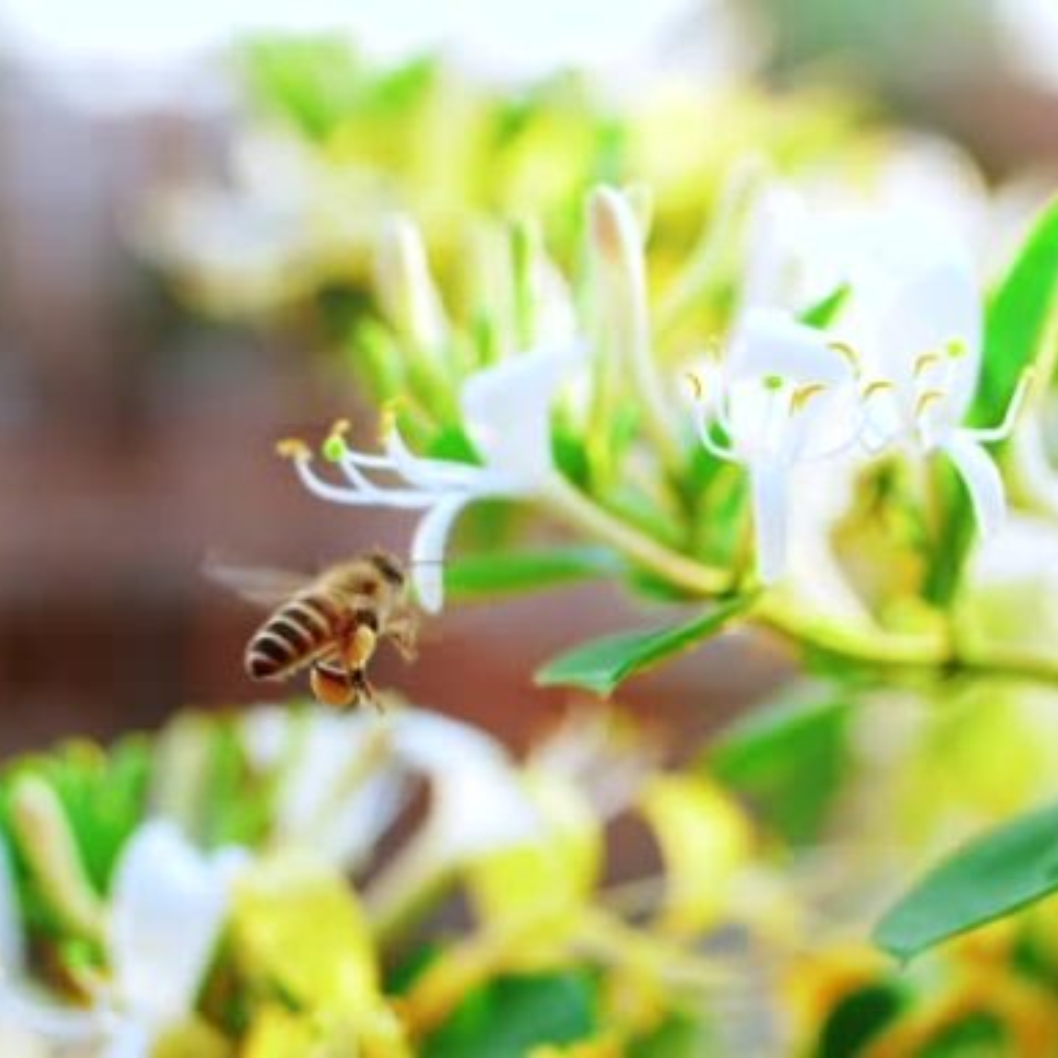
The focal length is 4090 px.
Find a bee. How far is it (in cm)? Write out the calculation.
Location: (328, 622)
Edges: (259, 625), (416, 619)
Apparent size = √((416 - 259)² + (625 - 619)²) = 157 px
True size ≈ 1.3 cm
Depth = focal length · true size / apparent size = 4090 · 1.3 / 157 = 33.9 cm
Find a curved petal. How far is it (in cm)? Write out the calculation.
Location: (166, 919)
Edges: (149, 1023), (177, 825)
Apparent size = √((177 - 149)² + (1023 - 825)²) = 200 px
True size ≈ 1.6 cm
Depth = focal length · true size / apparent size = 4090 · 1.6 / 200 = 32.7 cm
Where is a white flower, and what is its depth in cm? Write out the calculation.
Location: (894, 325)
Edges: (784, 190), (1004, 523)
Apparent size = √((1004 - 784)² + (523 - 190)²) = 399 px
True size ≈ 3.0 cm
Depth = focal length · true size / apparent size = 4090 · 3.0 / 399 = 30.8 cm
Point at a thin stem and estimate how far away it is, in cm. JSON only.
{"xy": [869, 638], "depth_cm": 32.8}
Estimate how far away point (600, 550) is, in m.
0.33
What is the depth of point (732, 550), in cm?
31.6
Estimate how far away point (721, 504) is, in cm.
32.0
